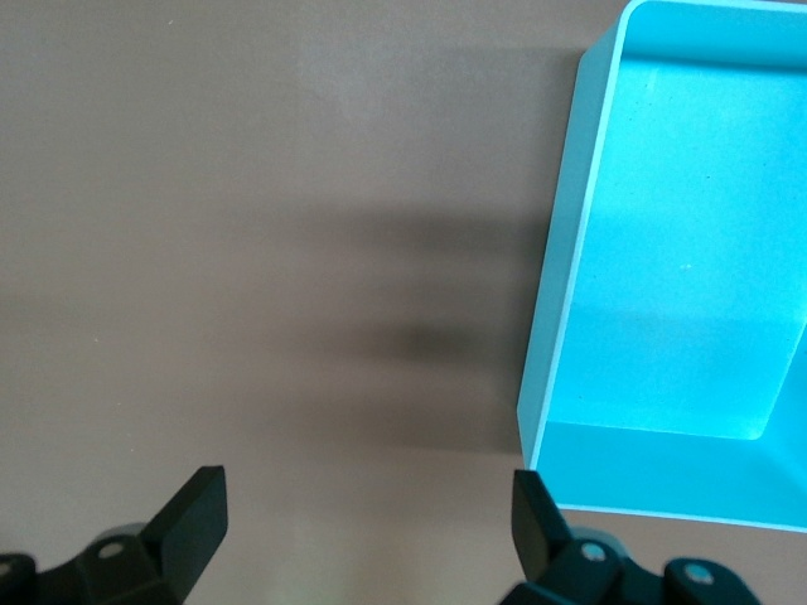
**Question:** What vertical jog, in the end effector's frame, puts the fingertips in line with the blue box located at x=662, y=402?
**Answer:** down 5.6 centimetres

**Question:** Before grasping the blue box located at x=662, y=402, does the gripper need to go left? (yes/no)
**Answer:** no

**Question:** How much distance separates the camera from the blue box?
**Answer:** ~42.5 centimetres

